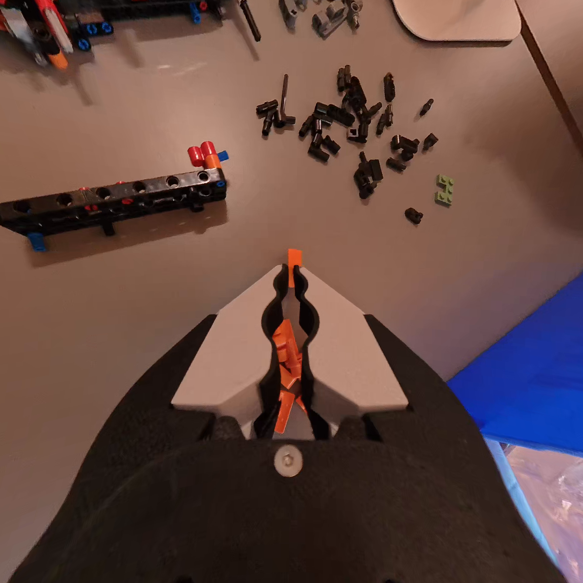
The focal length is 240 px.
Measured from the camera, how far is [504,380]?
0.158 metres

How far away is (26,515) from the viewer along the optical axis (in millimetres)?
117

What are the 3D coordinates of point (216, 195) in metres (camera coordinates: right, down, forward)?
(-0.046, -0.059, 0.151)

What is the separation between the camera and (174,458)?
4.9 centimetres

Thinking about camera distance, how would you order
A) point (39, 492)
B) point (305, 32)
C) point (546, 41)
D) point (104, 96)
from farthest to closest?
1. point (546, 41)
2. point (305, 32)
3. point (104, 96)
4. point (39, 492)

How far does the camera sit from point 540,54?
275mm

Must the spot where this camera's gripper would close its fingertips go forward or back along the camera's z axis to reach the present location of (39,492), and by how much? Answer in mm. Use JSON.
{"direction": "back", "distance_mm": 33}

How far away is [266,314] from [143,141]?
0.141 metres

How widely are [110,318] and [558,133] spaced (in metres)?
0.455

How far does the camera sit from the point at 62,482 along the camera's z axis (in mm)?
122

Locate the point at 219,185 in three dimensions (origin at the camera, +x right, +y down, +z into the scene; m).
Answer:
(-0.041, -0.061, 0.141)

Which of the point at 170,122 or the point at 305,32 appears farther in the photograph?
the point at 305,32

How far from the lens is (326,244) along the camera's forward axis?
0.581 feet

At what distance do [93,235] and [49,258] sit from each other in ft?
0.078

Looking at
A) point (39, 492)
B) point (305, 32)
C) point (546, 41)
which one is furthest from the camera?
point (546, 41)

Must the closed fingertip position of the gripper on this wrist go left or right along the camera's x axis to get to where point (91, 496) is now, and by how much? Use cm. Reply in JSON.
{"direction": "left", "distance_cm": 3.9}

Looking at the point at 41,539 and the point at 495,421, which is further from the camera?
the point at 495,421

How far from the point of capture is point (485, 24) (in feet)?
0.811

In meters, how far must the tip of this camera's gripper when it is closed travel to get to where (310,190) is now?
0.066

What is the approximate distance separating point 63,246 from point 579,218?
45.4cm

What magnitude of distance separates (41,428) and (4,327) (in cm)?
5.4

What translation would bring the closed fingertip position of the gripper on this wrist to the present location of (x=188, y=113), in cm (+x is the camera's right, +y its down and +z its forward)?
(-6.8, -10.1, 0.7)

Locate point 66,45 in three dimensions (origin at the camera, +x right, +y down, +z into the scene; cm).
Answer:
(-11.4, -12.5, 12.4)

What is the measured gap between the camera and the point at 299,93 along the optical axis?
7.24 inches

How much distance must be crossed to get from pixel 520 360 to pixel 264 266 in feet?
0.612

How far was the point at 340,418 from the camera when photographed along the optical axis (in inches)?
2.72

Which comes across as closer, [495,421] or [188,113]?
[495,421]
